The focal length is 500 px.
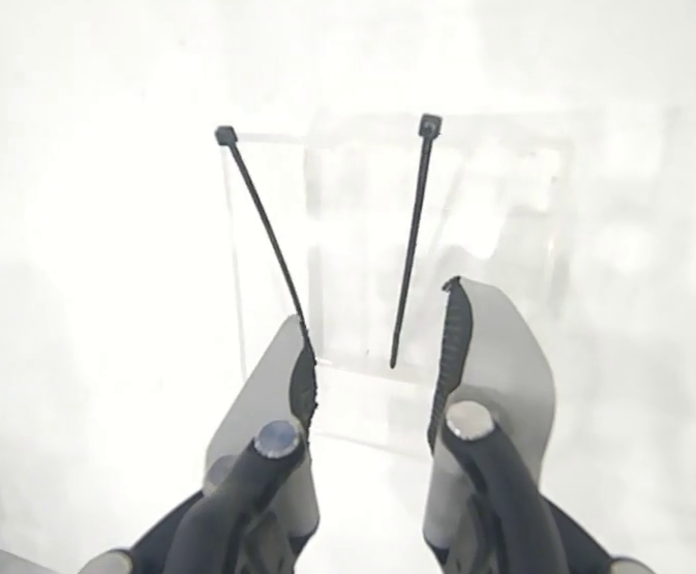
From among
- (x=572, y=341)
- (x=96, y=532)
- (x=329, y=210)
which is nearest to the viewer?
(x=572, y=341)

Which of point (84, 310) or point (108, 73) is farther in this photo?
point (84, 310)

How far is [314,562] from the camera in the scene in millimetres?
228

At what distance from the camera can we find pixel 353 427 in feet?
0.64

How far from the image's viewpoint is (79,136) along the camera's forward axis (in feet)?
0.70

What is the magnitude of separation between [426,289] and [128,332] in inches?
6.06

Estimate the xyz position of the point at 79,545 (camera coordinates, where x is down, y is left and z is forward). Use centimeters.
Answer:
(17.9, 18.2, 31.6)

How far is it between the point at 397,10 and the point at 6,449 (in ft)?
1.15

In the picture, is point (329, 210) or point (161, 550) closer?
point (161, 550)

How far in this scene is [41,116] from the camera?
21.8cm

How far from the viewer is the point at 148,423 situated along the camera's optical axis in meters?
0.25

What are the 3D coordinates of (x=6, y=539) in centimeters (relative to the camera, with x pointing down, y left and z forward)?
(19.5, 25.8, 35.7)

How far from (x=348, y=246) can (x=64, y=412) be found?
0.700 feet

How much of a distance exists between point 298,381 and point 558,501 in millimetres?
132

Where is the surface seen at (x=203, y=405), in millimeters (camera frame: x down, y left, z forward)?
(59, 68, 230)

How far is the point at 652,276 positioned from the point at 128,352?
230 millimetres

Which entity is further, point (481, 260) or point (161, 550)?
point (481, 260)

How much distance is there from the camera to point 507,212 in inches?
5.92

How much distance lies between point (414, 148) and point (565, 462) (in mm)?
125

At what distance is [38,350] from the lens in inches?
10.64

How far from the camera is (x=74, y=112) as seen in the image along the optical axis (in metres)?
0.21

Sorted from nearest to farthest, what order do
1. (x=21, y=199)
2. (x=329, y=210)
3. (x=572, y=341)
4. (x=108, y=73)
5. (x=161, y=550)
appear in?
1. (x=161, y=550)
2. (x=572, y=341)
3. (x=329, y=210)
4. (x=108, y=73)
5. (x=21, y=199)

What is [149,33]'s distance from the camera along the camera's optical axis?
18.4 centimetres
